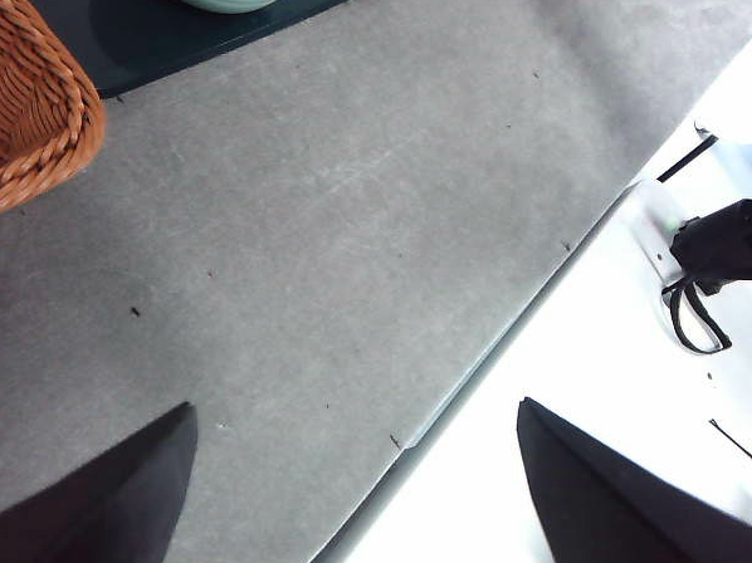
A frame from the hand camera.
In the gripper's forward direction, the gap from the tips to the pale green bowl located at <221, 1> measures 0.253m.
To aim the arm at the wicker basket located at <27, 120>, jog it 0.150m to the left and 0.047m up.
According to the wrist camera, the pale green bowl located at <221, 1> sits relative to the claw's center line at 0.104m up.
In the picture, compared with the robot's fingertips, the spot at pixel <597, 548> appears lower.
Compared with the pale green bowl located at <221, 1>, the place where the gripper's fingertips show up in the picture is lower.
